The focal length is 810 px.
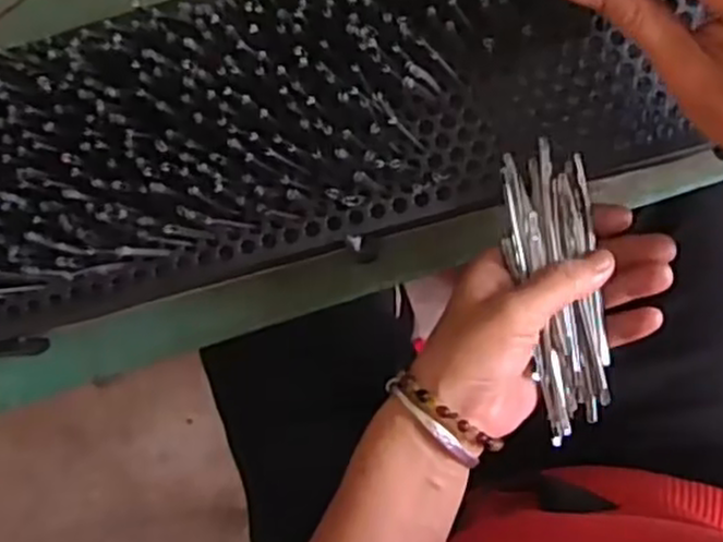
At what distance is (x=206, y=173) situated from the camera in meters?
0.388

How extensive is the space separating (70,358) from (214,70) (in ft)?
0.790

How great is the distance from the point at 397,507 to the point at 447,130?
191mm

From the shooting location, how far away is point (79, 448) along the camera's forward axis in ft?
4.020

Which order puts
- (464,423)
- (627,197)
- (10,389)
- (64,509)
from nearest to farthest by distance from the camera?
(464,423), (627,197), (10,389), (64,509)

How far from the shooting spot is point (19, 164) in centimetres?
40.1

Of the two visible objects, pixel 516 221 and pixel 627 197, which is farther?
pixel 627 197

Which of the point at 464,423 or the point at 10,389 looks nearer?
the point at 464,423

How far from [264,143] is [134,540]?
946 millimetres

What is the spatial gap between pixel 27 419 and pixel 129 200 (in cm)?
92.0

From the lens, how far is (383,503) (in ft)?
1.264

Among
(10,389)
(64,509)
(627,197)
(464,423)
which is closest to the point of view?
(464,423)

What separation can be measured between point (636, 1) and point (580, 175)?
10.3 centimetres

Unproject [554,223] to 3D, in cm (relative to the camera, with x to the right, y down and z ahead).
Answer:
(9.7, -2.4, 39.8)

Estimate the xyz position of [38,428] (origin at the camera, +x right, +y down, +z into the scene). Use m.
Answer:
(-0.456, 0.225, 1.209)

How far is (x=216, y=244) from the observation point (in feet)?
1.428

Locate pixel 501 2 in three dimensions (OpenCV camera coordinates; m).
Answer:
(0.065, -0.122, 0.367)

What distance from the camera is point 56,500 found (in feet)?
4.026

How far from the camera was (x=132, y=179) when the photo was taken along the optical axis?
15.44 inches

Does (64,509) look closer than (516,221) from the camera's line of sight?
No

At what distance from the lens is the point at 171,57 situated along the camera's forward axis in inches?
15.35

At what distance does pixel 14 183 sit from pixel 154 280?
82 millimetres

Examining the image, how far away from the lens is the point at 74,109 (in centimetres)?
39.7
